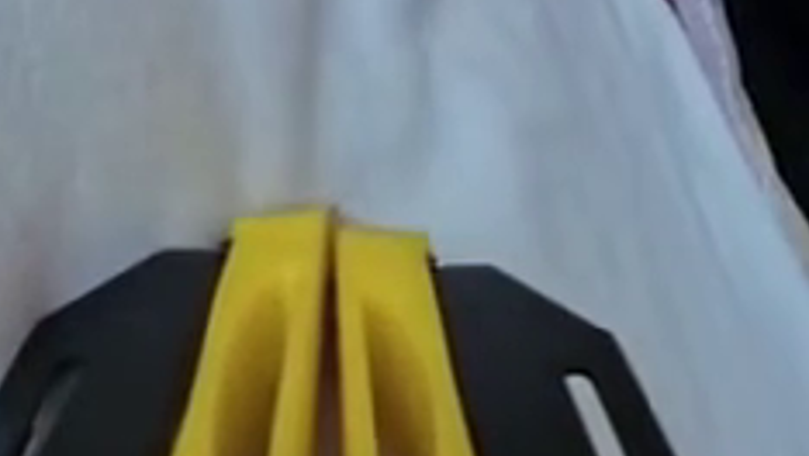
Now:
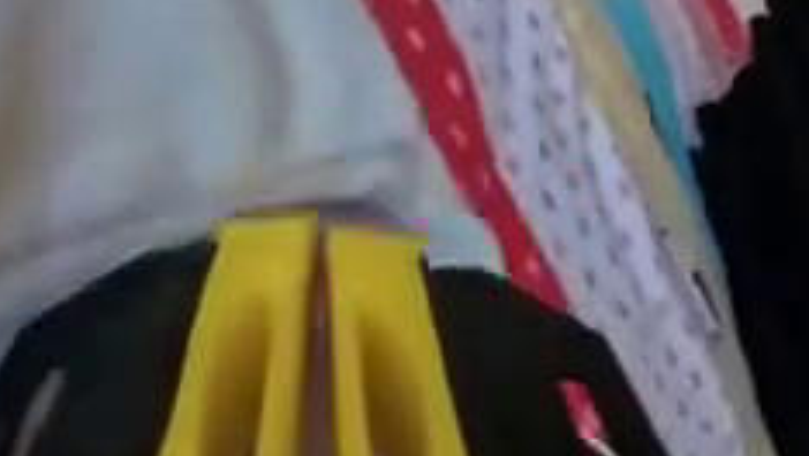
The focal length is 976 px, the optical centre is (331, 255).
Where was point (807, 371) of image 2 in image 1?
[787, 76]
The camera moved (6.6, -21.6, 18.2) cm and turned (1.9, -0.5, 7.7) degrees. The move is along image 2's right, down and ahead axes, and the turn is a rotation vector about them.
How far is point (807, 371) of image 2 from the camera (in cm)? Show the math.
Same point in image 1: (787, 76)
Lens distortion: too large to triangulate
Depth by eye ≈ 48.9 cm
